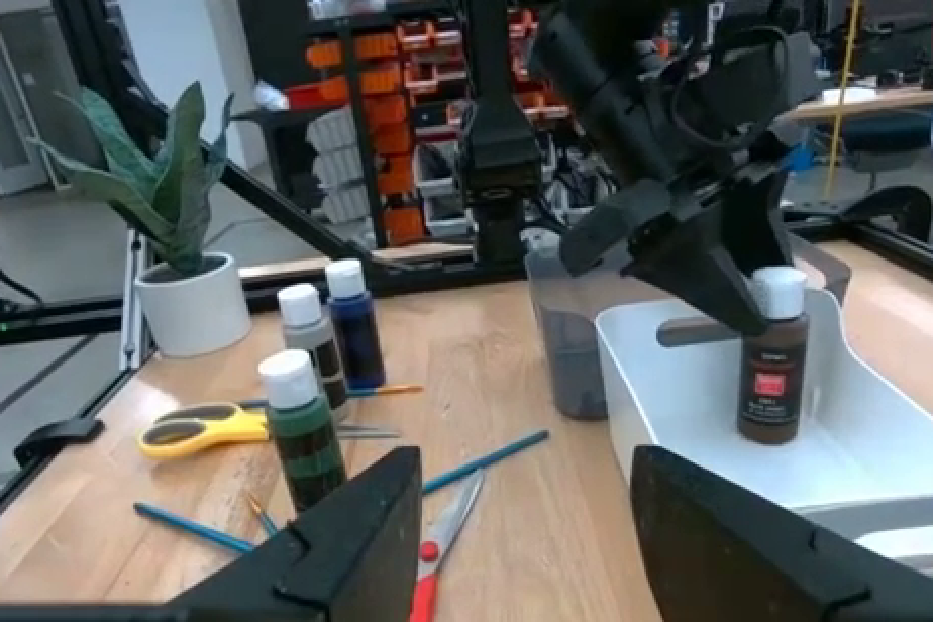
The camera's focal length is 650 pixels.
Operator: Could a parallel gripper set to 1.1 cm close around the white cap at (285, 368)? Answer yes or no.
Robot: No
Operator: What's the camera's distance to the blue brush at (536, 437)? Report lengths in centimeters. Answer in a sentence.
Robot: The distance from the camera to the blue brush at (536, 437) is 42 cm.
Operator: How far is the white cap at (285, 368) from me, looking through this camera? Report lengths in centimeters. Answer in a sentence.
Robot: The distance between the lens and the white cap at (285, 368) is 33 cm.
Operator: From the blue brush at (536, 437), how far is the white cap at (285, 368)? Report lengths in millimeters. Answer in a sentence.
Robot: A string stretched from the blue brush at (536, 437) to the white cap at (285, 368) would measure 170 mm.
